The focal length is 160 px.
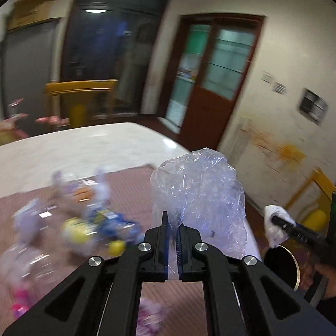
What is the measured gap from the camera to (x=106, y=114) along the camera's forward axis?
84.5cm

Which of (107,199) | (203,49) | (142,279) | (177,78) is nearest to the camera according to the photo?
(142,279)

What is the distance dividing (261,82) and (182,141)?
57.40 inches

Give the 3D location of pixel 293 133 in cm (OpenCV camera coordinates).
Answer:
(115.6, -33.1, 110.1)

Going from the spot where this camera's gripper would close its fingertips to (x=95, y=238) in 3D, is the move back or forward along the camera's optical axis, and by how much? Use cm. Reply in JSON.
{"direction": "forward", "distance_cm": 11.2}

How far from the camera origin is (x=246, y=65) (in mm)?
1298

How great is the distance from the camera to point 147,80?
2.44 meters

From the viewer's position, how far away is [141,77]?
2413 mm

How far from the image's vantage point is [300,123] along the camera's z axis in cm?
101.6

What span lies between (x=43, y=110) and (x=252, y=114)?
2197 millimetres

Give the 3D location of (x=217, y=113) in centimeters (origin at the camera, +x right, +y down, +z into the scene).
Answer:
(60.6, -67.4, 179.5)

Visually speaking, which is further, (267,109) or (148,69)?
(148,69)

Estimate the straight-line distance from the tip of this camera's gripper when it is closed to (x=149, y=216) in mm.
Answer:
260

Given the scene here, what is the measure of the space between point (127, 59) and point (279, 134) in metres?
2.52

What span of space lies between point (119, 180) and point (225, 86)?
6.465 ft

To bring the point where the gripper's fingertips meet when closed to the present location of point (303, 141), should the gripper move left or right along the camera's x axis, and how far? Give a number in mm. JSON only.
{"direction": "right", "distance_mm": 1215}

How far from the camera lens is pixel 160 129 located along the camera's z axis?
102.29 inches

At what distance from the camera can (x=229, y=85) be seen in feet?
5.71

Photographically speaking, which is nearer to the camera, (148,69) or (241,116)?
(241,116)

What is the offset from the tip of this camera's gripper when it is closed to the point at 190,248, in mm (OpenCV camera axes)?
(10, 5, -50)

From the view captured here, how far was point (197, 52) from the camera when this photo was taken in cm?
217.4

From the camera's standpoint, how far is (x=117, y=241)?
0.27m

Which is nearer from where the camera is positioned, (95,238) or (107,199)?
(95,238)

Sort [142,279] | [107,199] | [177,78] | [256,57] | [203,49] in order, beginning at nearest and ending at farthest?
[142,279], [107,199], [256,57], [203,49], [177,78]

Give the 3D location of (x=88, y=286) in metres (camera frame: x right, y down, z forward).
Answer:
(-0.033, 0.048, 0.046)

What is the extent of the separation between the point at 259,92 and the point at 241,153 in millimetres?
718

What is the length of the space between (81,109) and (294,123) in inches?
65.49
